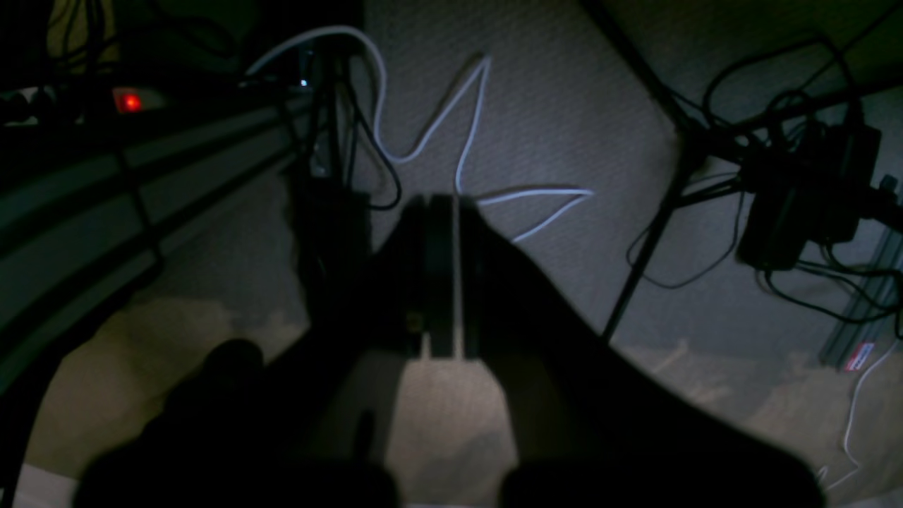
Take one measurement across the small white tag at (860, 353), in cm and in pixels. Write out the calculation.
True size ≈ 7.5 cm
Opposite edges: (850, 371), (868, 342)
Apparent size = √((868 − 850)² + (371 − 342)²) = 34 px
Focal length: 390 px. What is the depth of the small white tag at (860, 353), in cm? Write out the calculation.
Depth = focal length × true size / apparent size = 390 × 7.5 / 34 = 86.0 cm
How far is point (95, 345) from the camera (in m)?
0.68
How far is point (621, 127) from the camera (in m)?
0.57
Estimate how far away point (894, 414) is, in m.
0.94
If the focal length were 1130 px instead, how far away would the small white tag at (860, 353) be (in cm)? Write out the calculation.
Depth = focal length × true size / apparent size = 1130 × 7.5 / 34 = 249.3 cm
